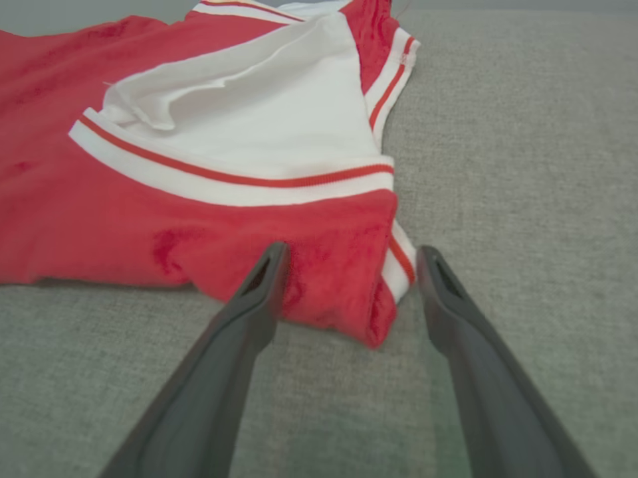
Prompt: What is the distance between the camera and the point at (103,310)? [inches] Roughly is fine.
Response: 5 in

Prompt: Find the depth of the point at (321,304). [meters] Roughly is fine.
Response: 0.10 m

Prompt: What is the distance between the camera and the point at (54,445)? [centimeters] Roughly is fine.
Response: 10 cm

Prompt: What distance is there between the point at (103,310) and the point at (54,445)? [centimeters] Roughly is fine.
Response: 4 cm

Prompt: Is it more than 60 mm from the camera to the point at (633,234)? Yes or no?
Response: yes

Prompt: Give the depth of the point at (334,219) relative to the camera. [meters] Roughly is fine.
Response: 0.11 m

